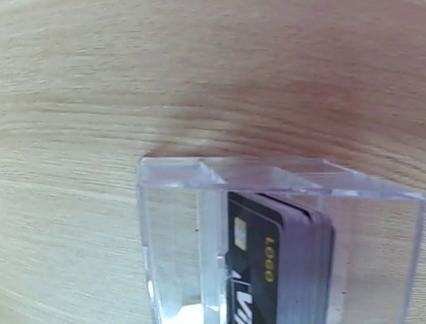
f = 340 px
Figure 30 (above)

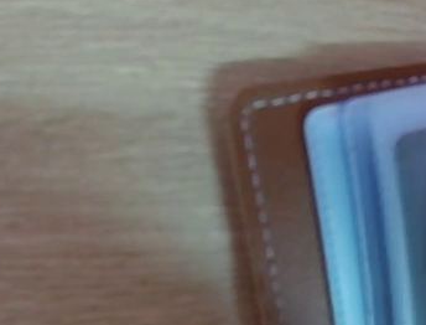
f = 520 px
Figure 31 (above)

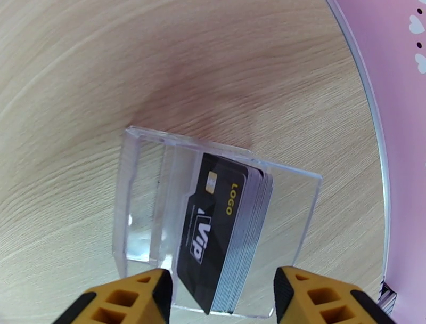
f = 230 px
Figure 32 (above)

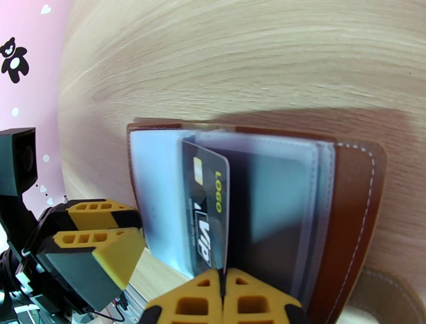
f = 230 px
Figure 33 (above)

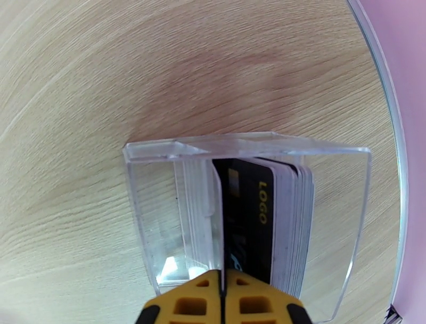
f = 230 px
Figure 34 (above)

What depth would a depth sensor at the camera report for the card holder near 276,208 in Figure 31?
8.7 centimeters.

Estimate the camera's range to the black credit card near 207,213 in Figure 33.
10.3 centimeters.

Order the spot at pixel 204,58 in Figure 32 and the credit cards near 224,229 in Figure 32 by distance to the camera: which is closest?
The credit cards near 224,229 in Figure 32.

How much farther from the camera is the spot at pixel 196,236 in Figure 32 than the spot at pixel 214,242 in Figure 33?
2.6 centimeters.

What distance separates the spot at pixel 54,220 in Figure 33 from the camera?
14.2 centimeters.

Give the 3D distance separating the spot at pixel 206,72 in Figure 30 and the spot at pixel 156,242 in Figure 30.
9.1 centimeters.

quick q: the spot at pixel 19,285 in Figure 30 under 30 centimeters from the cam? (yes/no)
Yes.

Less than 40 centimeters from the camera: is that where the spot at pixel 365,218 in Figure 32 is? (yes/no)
Yes.

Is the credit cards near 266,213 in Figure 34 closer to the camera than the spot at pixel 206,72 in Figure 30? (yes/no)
Yes.

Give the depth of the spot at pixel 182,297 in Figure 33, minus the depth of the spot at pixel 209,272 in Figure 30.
-10.5 centimeters.

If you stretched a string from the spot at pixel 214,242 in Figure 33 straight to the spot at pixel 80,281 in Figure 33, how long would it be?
9.4 centimeters.

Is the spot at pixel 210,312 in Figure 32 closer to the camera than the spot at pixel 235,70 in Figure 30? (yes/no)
Yes.

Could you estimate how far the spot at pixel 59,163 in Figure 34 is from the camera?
12.6 centimeters.

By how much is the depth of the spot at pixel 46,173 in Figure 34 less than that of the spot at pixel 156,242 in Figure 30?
4.9 centimeters.

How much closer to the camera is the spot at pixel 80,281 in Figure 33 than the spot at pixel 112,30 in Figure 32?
2.8 centimeters.

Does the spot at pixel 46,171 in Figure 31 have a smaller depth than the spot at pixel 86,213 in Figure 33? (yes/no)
Yes.

